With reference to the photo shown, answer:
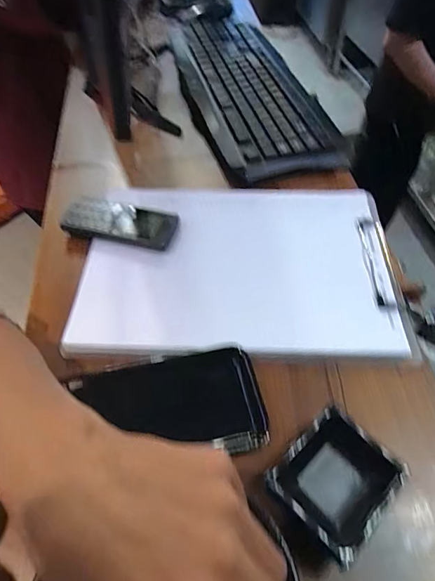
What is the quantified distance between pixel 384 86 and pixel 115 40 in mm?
866

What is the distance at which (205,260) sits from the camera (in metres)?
0.44

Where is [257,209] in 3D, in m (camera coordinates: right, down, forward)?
(0.043, -0.089, 0.457)

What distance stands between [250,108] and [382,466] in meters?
0.47

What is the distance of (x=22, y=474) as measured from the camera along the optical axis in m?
0.18

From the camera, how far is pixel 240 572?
164 millimetres

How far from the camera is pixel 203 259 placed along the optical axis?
437 mm

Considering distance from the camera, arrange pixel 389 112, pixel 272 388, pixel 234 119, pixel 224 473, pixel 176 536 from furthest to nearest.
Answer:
pixel 389 112, pixel 234 119, pixel 272 388, pixel 224 473, pixel 176 536

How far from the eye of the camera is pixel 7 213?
213.9cm

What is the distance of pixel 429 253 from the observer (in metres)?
2.11

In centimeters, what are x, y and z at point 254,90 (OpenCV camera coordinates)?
(5.3, -28.6, 59.8)

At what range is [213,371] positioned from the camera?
1.174 ft

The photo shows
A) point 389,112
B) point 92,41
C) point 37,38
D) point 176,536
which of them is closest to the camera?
point 176,536

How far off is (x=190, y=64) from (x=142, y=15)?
20.6 centimetres

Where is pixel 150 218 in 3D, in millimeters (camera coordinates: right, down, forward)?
(-71, -77, 446)

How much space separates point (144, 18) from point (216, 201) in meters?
0.52

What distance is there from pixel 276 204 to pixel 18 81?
70.4 centimetres

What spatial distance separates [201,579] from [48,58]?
938 mm

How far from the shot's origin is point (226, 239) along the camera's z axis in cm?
44.2

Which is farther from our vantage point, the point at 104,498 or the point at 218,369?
the point at 218,369

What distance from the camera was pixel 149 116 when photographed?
59.6 centimetres

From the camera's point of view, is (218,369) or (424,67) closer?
(218,369)

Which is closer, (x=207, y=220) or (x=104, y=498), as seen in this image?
(x=104, y=498)
